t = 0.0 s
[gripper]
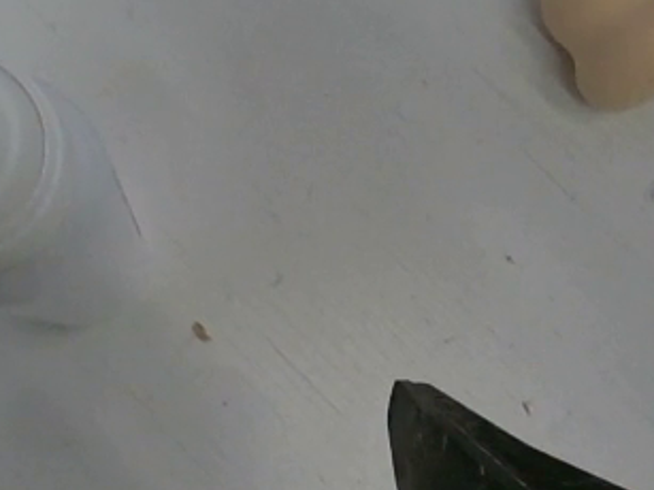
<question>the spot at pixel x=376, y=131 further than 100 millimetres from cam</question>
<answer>yes</answer>
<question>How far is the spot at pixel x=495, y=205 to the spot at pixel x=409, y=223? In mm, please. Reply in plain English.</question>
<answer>The real-world distance between the spot at pixel x=495, y=205 and the spot at pixel x=409, y=223 is approximately 28 millimetres.</answer>
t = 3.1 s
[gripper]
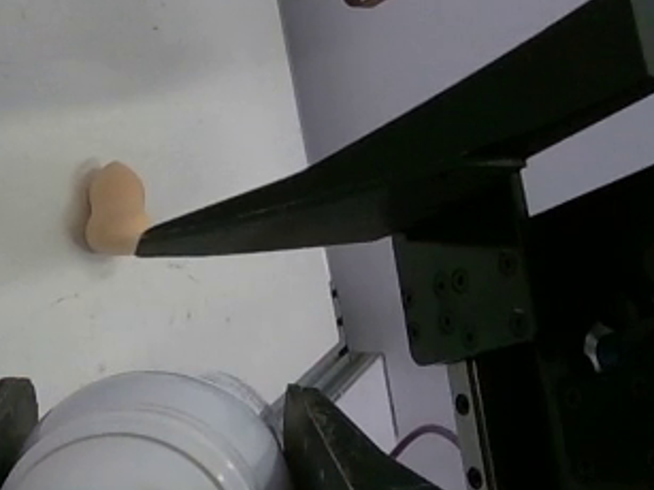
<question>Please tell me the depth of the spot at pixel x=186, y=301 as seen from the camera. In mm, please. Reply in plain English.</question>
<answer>The spot at pixel x=186, y=301 is at a depth of 576 millimetres.</answer>
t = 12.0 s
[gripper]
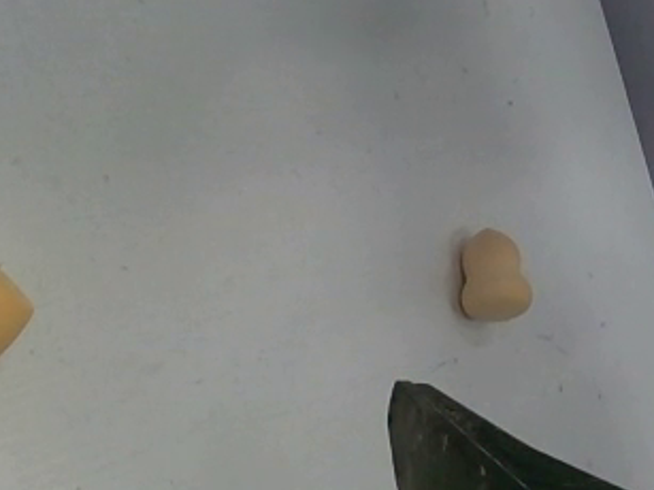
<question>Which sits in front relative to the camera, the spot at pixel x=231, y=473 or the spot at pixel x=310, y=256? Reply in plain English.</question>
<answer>Between the spot at pixel x=310, y=256 and the spot at pixel x=231, y=473, the nearer to the camera turns out to be the spot at pixel x=231, y=473.</answer>
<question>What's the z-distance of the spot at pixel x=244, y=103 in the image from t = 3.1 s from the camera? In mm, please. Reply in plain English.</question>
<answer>The range from the camera to the spot at pixel x=244, y=103 in the image from t = 3.1 s is 674 millimetres.</answer>
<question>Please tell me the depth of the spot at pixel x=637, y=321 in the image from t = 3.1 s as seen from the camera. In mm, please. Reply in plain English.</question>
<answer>Along the camera's viewing axis, the spot at pixel x=637, y=321 in the image from t = 3.1 s is 199 millimetres out.</answer>
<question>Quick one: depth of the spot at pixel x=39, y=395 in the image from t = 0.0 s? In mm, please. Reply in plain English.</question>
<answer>Relative to the camera, the spot at pixel x=39, y=395 in the image from t = 0.0 s sits at a depth of 251 millimetres.</answer>
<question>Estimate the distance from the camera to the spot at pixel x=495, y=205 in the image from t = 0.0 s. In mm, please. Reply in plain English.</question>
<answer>Measured from the camera, the spot at pixel x=495, y=205 in the image from t = 0.0 s is 283 millimetres away.</answer>
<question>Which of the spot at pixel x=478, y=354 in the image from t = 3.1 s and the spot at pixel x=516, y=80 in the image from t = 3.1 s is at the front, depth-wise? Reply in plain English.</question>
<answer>Of the two, the spot at pixel x=478, y=354 in the image from t = 3.1 s and the spot at pixel x=516, y=80 in the image from t = 3.1 s, the one nearest the camera is the spot at pixel x=516, y=80 in the image from t = 3.1 s.</answer>
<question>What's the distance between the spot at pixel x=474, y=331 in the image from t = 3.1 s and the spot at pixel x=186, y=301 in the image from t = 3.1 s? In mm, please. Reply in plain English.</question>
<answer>The estimated distance from the spot at pixel x=186, y=301 in the image from t = 3.1 s to the spot at pixel x=474, y=331 in the image from t = 3.1 s is 378 millimetres.</answer>
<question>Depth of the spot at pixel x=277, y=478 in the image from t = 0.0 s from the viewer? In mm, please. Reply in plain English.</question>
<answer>The z-distance from the camera to the spot at pixel x=277, y=478 in the image from t = 0.0 s is 260 millimetres.</answer>
